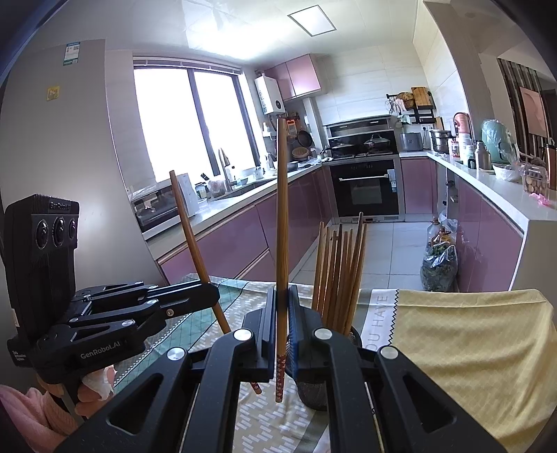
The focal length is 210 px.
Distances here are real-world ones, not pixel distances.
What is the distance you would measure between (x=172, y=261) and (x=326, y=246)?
0.768 metres

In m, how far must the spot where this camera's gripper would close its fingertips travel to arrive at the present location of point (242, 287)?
0.392

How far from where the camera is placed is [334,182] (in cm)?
233.7

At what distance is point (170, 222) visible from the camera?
992mm

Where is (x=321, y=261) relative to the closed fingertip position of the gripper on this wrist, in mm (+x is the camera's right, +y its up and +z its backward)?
(47, 13, -107)

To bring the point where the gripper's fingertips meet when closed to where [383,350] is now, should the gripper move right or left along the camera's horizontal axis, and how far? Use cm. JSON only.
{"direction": "right", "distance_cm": 3.7}

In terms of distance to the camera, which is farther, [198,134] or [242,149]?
[242,149]

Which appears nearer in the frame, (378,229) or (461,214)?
(461,214)

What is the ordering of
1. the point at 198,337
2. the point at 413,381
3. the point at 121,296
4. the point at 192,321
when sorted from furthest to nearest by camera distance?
the point at 192,321 → the point at 198,337 → the point at 121,296 → the point at 413,381

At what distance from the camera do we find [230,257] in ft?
3.680

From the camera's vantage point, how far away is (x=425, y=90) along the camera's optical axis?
1637 mm

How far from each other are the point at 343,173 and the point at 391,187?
1.840 feet

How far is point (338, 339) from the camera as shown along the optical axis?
0.073m

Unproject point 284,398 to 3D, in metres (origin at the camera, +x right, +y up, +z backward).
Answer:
(0.007, -0.212, -0.234)

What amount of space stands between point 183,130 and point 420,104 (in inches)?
103.52

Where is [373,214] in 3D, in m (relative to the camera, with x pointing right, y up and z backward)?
(1.098, 0.306, -2.299)

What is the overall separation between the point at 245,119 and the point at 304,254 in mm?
1724

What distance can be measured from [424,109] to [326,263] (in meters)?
2.824

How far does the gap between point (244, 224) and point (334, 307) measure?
3.410ft

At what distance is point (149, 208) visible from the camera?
0.914m

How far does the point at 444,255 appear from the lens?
0.995 meters

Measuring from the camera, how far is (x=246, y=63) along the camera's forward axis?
1.920 meters

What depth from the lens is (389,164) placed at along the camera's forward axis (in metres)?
1.943

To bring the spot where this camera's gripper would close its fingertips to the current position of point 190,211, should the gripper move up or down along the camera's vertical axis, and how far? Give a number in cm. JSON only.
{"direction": "up", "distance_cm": 19.9}

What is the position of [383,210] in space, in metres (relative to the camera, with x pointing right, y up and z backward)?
(1.187, 0.345, -2.221)

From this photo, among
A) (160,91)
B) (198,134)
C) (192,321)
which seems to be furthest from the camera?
(198,134)

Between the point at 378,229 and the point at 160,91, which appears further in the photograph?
the point at 378,229
